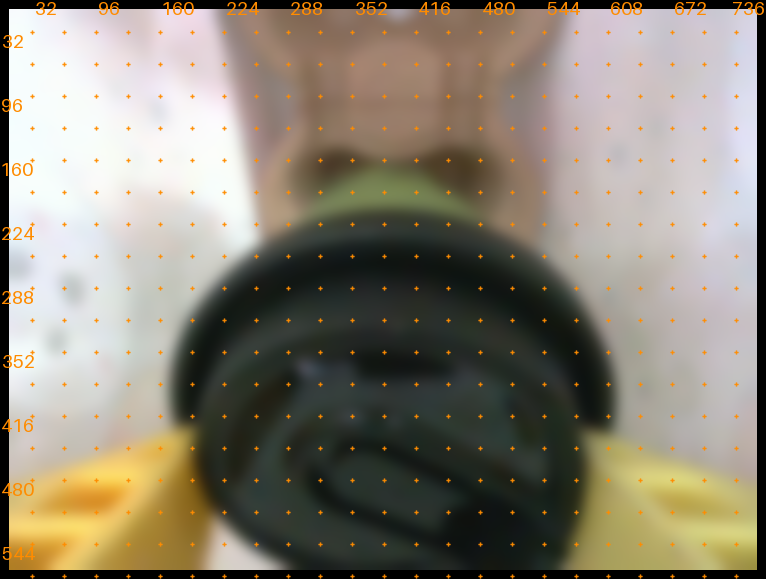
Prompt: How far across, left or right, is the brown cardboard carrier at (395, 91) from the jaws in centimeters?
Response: right 0.3 cm

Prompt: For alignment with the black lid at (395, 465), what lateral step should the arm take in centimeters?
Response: right 0.1 cm

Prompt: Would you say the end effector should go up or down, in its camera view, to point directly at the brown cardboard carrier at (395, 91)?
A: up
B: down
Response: A

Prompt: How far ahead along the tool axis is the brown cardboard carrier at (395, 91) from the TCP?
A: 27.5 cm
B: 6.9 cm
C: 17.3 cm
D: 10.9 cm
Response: D

